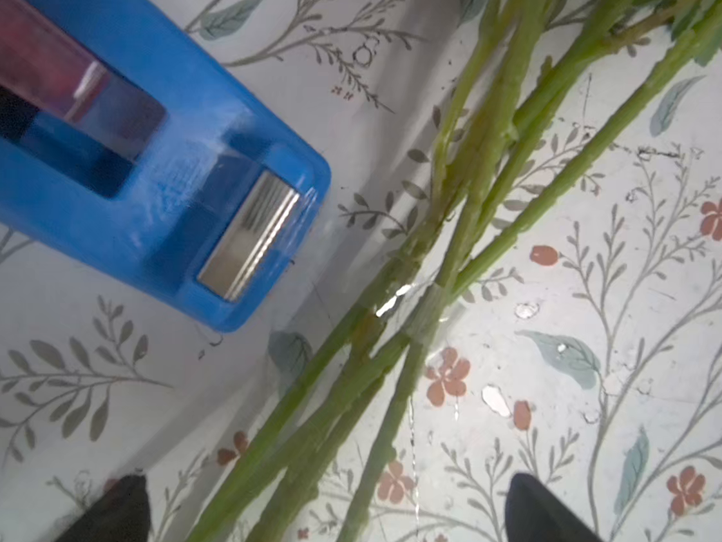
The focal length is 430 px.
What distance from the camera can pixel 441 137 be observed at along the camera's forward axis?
0.437ft

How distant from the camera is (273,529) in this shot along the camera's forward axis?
133 mm

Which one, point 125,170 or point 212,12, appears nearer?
point 125,170

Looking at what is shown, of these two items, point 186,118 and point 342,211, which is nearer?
point 186,118

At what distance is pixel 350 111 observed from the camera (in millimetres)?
128

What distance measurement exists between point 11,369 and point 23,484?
31 mm

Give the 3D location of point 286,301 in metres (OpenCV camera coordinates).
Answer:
(-0.023, 0.008, 0.132)

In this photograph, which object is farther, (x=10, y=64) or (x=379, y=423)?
(x=379, y=423)

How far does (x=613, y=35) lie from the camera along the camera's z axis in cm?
14.0

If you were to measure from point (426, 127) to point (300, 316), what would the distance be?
0.067 metres

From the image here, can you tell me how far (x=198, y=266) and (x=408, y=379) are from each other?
73 mm

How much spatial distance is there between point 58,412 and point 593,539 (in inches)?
5.10

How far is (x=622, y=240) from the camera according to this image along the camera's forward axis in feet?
0.485

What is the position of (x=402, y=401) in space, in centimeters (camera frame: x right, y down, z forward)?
(1.2, 3.7, 13.6)

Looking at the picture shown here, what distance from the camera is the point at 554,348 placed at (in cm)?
14.8

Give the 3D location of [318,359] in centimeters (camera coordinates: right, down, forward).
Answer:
(-1.4, 2.5, 13.4)

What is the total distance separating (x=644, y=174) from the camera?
0.147 m

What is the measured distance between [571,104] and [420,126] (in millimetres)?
51

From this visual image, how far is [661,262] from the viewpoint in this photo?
0.151 metres

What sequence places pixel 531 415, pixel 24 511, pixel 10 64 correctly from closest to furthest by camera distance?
pixel 10 64
pixel 24 511
pixel 531 415

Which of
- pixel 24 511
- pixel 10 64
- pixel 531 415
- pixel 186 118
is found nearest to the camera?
pixel 10 64

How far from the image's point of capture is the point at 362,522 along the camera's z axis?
0.141m

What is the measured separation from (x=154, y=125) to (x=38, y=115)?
23 mm
